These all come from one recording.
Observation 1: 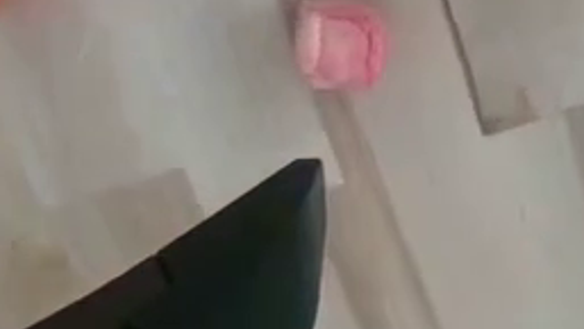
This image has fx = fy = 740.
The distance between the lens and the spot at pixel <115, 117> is 228mm.
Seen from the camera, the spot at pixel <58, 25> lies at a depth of 221mm.
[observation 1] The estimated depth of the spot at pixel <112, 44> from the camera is 221mm.
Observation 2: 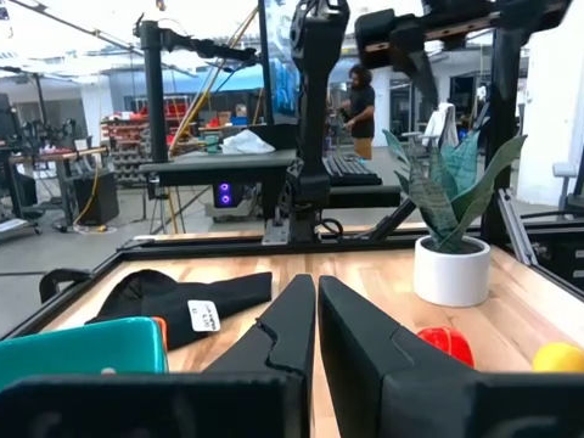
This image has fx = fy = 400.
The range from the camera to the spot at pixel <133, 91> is 4915mm.
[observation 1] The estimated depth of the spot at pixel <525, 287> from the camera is 231mm.
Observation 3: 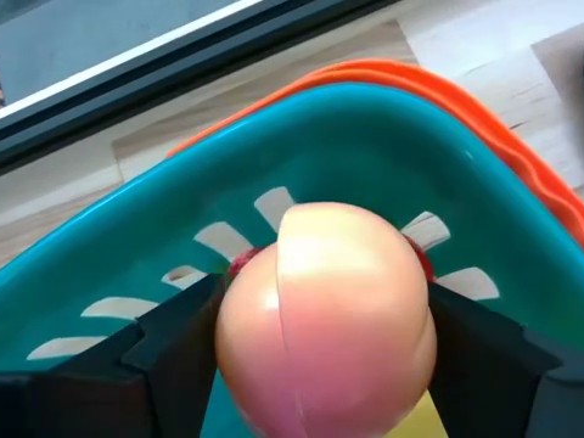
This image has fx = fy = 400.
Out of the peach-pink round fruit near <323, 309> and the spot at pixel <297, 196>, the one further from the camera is the spot at pixel <297, 196>.
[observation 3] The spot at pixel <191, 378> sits 77mm from the camera.
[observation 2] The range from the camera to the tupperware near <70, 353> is 341mm.
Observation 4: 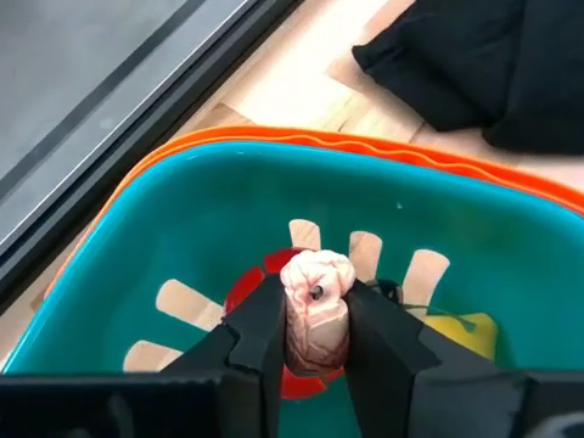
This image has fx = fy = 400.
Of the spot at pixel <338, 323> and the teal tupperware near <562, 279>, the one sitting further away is the teal tupperware near <562, 279>.
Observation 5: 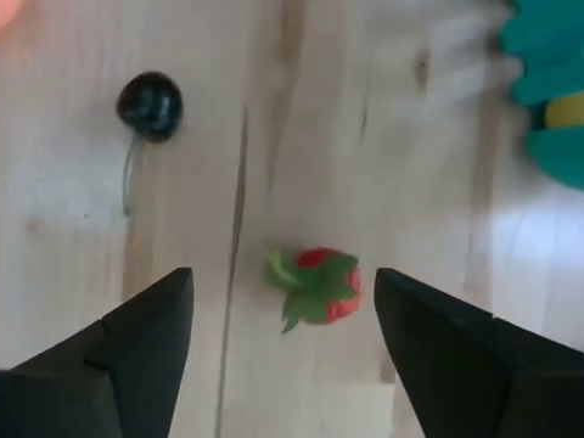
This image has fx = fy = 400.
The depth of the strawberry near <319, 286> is 152mm.
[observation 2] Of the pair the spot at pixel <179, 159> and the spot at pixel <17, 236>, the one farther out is the spot at pixel <17, 236>.
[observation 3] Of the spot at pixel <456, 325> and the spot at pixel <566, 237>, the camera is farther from the spot at pixel <566, 237>.
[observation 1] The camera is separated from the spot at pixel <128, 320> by 68mm.
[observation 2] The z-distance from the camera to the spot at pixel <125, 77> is 4852mm.
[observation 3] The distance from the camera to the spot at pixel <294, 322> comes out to 76mm.
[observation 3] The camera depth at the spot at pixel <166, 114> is 227mm.
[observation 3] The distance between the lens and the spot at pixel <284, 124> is 117mm.
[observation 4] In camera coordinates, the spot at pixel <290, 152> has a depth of 149mm.
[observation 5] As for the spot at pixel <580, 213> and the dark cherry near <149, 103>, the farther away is the spot at pixel <580, 213>.
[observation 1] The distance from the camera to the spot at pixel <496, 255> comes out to 229mm.
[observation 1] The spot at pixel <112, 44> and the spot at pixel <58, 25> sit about 16mm from each other.
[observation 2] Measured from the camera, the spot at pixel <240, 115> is 4244mm away.
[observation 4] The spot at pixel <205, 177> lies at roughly 155mm from the camera.
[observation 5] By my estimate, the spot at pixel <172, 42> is 158mm from the camera.
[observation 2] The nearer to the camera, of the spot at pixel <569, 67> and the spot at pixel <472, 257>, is the spot at pixel <472, 257>.
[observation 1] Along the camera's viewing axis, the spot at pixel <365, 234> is 232mm out.
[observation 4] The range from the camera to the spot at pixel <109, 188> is 250mm.
